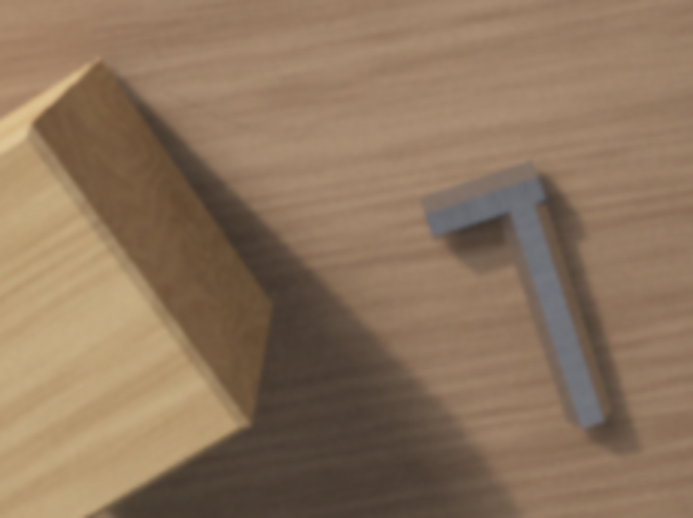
Query: Estimate the distance from the camera to the block at (16, 331).
A: 40.2 cm B: 18.5 cm C: 189.1 cm D: 87.1 cm
Result: B
Query: The surface at (506, 4) is how far from the camera?
A: 47.9 cm B: 4.7 cm C: 10.2 cm D: 22.1 cm
Result: D
Query: How far are the block at (16, 331) and the hex key at (537, 277) from each other?
A: 9.0 cm B: 4.5 cm
Result: A
Query: Estimate how far the surface at (440, 371) lies from the surface at (630, 210) in the physical scene.
A: 8.5 cm B: 4.6 cm C: 2.5 cm
Result: B
Query: Not the pixel distance, the real one: how far is the surface at (479, 507) from the surface at (555, 480), in centimetres?
Result: 1.5 cm
Query: At what distance from the camera does the hex key at (537, 277) appear?
A: 47.1 cm B: 199.6 cm C: 97.0 cm D: 22.9 cm
Result: D
